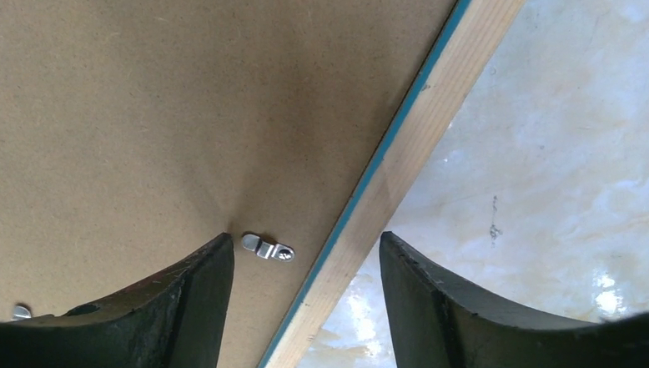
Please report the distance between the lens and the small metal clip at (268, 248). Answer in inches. I'd say 6.3 inches.
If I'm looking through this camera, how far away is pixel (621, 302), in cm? Close to 18.0 centimetres.
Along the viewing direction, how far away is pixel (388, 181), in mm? Estimated at 142 millimetres.
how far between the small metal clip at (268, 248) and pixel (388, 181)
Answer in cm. Roughly 6.0 centimetres in a straight line.
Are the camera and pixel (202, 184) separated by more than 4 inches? yes
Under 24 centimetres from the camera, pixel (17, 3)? yes
